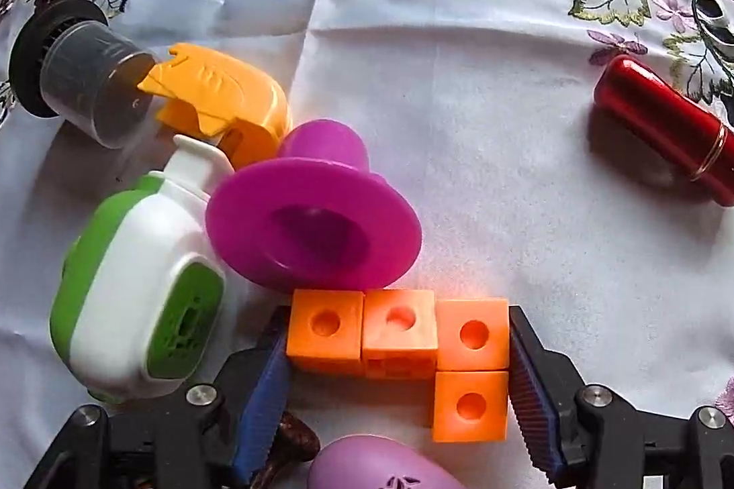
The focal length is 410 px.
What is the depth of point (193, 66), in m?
0.132
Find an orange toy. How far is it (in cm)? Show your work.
Pixel: (398, 316)
Edges: (362, 334), (436, 334)
Span in pixels = 436 - 362 = 74 px
Actual span: about 1.9 cm
Distance from the camera = focal length * actual span / span in pixels = 410 * 1.9 / 74 = 10.5 cm
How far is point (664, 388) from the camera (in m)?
0.109
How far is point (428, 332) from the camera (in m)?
0.100
